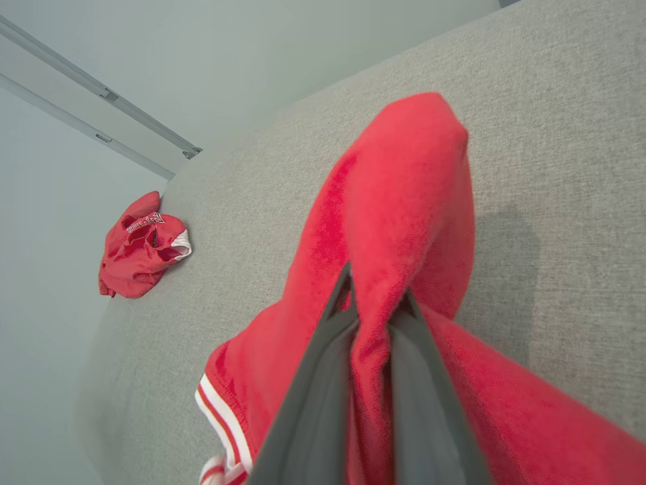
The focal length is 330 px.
**Is the surface at x=151, y=223 less than 100 cm out from the lens? (Y/N)**
Y

**Is the surface at x=562, y=121 less than 9.2 cm out from the lens? (Y/N)**
N

**Is the surface at x=542, y=91 less than 44 cm out from the lens? (Y/N)**
Y

**Is the surface at x=161, y=105 less than 200 cm out from the lens? (Y/N)**
Y

**Is the surface at x=205, y=100 less than 190 cm out from the lens? (Y/N)**
Y

**Is the surface at x=258, y=130 less than 68 cm out from the lens? (Y/N)**
Y

